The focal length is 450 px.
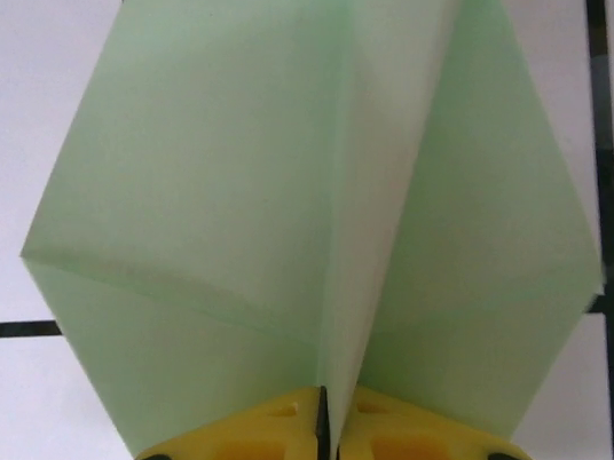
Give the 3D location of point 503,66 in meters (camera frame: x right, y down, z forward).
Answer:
(0.040, -0.033, 0.092)

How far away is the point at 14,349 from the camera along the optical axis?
0.12 metres

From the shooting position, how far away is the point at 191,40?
103 millimetres

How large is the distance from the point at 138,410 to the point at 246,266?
0.04 meters

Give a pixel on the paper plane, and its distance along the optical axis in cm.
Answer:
(296,190), 10.0 cm

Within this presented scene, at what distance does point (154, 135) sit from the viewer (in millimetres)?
105

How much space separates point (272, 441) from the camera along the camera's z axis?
0.07 meters

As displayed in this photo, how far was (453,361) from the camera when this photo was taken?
0.10 meters

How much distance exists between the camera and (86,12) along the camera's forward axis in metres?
0.11

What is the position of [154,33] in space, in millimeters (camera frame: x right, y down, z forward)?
(-35, -45, 105)

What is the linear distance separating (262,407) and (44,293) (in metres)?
0.07

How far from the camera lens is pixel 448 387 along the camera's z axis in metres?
0.10

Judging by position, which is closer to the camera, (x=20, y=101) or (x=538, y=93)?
(x=538, y=93)

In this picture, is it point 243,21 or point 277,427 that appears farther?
point 243,21

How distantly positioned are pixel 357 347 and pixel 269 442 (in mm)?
33

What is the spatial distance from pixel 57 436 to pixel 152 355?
0.115ft

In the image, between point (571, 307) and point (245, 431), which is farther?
point (571, 307)

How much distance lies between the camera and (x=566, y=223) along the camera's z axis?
0.09 meters
